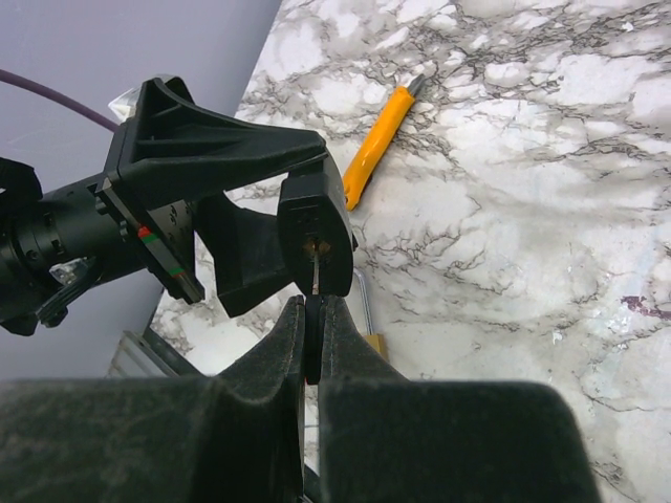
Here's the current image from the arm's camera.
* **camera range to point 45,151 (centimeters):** 48.3
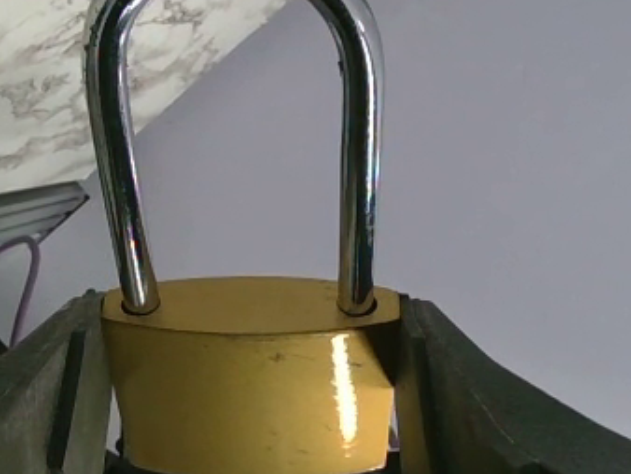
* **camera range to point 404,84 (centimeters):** 72.0
